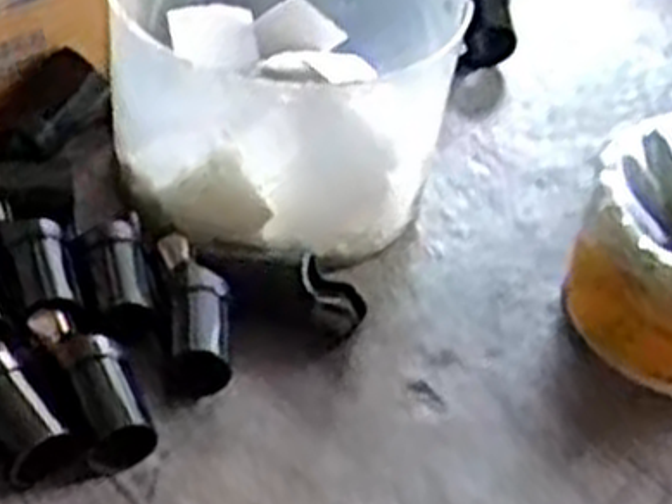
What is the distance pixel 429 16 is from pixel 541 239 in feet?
0.28

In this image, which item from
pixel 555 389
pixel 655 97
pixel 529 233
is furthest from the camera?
pixel 655 97

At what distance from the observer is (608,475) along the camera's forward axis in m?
0.39

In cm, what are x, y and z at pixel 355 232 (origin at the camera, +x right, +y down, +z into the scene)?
(0.6, -0.6, 43.6)

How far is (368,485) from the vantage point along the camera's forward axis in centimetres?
38.2

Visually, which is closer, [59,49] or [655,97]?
[59,49]

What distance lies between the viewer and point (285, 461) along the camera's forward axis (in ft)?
1.26

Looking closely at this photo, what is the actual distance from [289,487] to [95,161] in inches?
5.74

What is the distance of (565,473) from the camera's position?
391 mm

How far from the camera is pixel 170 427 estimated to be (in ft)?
1.27

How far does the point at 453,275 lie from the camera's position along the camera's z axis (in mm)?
448

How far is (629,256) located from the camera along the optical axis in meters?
0.40

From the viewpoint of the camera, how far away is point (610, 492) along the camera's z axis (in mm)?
386

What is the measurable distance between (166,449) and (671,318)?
15.4 centimetres

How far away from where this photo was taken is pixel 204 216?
42.6 cm

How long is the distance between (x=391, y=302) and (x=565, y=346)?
0.190ft

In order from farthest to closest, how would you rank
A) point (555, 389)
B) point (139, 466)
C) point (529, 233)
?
point (529, 233)
point (555, 389)
point (139, 466)

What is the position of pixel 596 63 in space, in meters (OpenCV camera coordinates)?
(0.105, -0.076, 0.542)

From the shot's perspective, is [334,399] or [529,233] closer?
[334,399]

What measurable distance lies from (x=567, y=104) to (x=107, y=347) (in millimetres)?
224

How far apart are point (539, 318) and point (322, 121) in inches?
3.78

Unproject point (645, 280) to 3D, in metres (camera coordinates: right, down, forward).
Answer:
(0.092, 0.008, 0.398)

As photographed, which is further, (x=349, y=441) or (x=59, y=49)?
(x=59, y=49)
